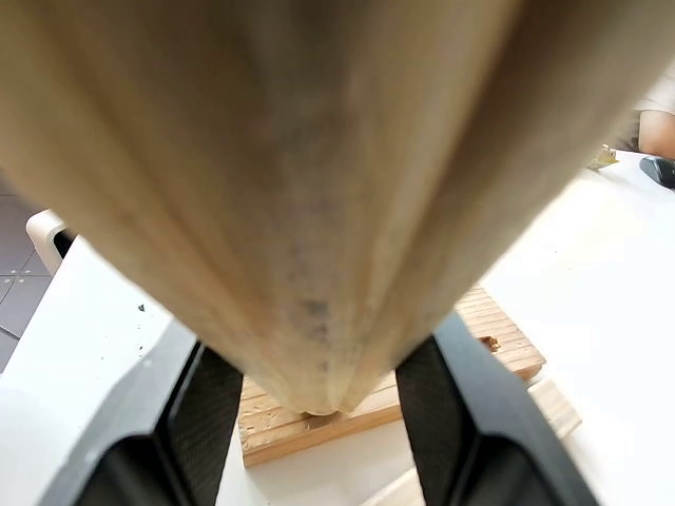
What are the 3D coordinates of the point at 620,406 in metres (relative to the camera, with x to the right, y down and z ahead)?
(0.235, 0.109, 0.257)

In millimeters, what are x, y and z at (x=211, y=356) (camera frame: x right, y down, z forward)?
(-26, 19, 70)

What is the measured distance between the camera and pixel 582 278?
1.211ft

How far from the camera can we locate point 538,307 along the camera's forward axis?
12.75 inches

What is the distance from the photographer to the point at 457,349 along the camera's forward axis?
66 mm

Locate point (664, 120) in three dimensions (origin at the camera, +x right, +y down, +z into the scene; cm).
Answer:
(82.8, -37.3, 77.3)

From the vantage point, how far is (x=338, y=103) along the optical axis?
0.132ft

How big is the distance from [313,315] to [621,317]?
41.1cm

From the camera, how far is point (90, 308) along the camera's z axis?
0.800 ft

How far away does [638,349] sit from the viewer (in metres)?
0.304

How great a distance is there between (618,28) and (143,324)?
27.7 cm

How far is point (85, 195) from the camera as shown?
1.80 inches

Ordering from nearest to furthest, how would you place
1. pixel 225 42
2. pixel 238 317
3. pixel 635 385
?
1. pixel 225 42
2. pixel 238 317
3. pixel 635 385

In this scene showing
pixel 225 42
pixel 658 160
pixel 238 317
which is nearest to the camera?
pixel 225 42

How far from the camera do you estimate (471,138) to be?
0.043 m

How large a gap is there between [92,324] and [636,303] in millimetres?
527

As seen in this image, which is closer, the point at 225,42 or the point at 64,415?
the point at 225,42

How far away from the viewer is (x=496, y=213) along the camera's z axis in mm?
48

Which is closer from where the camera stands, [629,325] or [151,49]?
[151,49]

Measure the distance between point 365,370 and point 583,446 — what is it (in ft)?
0.821

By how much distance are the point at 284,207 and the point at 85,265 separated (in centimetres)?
30.0

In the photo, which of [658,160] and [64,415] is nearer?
[64,415]

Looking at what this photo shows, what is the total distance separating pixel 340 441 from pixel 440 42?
193 millimetres
